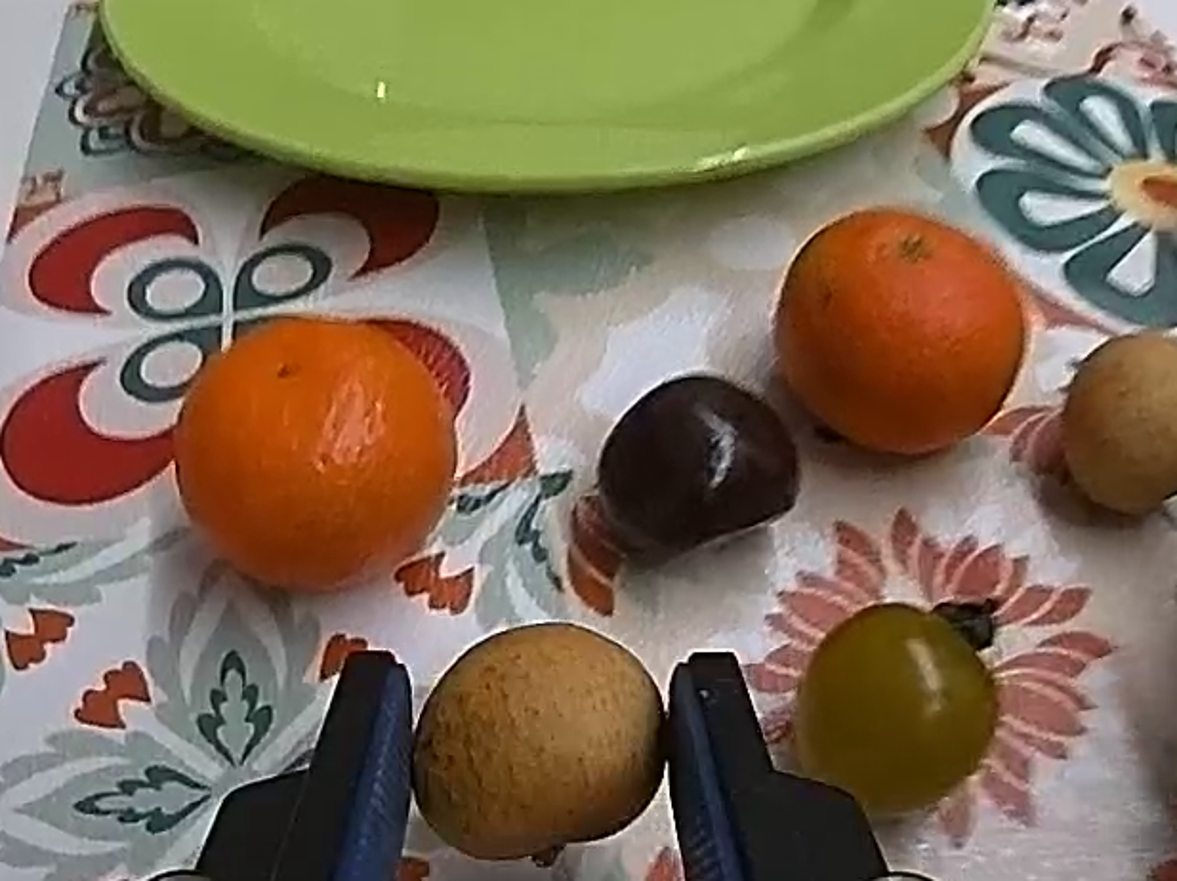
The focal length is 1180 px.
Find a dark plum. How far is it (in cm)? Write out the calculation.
Location: (697, 462)
Edges: (596, 494), (789, 427)
Apparent size = sqrt((789 - 596)^2 + (494 - 427)^2) = 204 px
Real size ≈ 2.9 cm
Depth = focal length * real size / apparent size = 1180 * 2.9 / 204 = 16.8 cm
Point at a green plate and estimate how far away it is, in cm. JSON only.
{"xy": [248, 10], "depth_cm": 26.4}
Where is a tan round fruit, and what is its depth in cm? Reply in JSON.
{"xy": [538, 738], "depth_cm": 11.5}
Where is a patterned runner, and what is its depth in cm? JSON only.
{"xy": [248, 735], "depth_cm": 15.6}
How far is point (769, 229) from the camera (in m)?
0.22
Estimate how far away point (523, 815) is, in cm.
11.5
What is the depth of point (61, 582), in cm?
17.3
